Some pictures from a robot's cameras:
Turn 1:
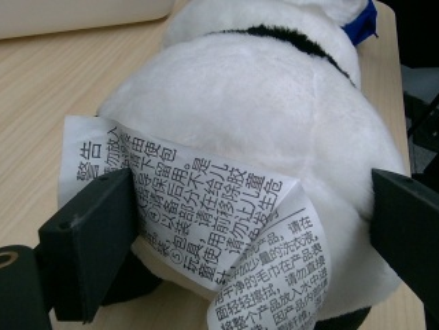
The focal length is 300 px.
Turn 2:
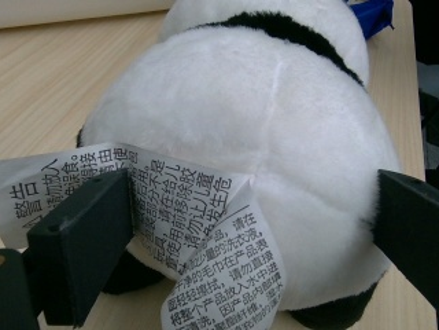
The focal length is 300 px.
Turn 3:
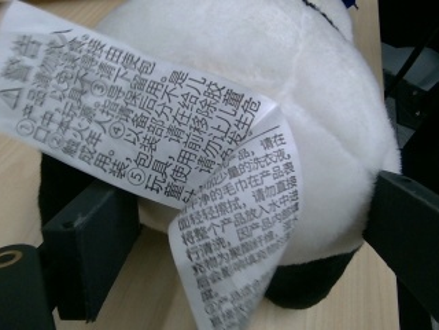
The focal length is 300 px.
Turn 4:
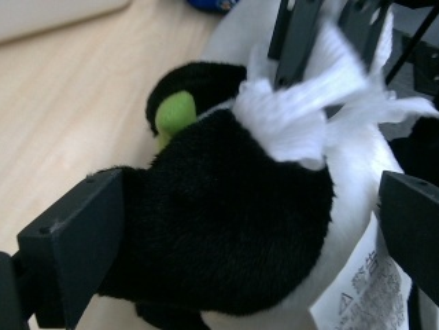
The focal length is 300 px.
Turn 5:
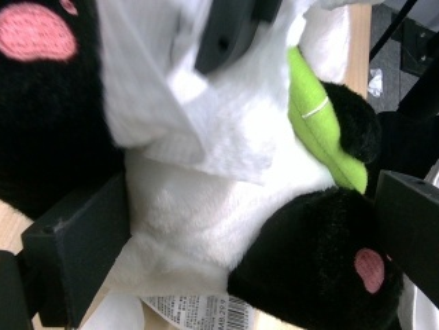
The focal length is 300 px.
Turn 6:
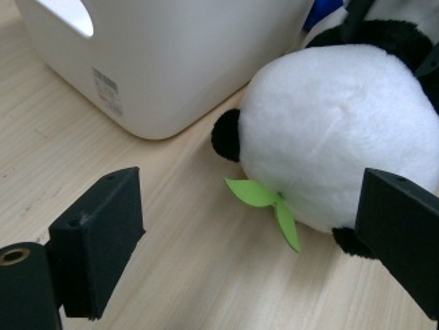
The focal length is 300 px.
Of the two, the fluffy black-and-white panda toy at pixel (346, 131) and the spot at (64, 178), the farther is the spot at (64, 178).
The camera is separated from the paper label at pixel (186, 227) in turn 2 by 87 mm.
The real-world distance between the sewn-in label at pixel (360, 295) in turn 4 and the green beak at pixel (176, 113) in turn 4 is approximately 90 mm.
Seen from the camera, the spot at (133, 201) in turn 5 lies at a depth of 95 mm.
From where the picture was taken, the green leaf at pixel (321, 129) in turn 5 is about 117 mm away.
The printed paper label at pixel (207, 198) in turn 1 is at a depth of 79 mm.
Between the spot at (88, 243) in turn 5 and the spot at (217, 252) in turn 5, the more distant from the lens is the spot at (217, 252) in turn 5.
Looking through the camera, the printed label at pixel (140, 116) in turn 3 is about 82 mm away.
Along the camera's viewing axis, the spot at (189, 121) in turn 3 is 76 mm out.
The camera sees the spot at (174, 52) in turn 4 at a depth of 294 mm.
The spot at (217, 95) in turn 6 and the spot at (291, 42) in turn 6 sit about 136 mm from each other.
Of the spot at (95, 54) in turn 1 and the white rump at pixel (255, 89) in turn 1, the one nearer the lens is the white rump at pixel (255, 89) in turn 1.
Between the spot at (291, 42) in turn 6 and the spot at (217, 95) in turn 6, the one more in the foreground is the spot at (217, 95) in turn 6.
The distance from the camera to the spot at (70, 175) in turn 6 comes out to 228 mm.
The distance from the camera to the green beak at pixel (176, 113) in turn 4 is 113 mm.
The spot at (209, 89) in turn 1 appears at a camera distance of 87 mm.
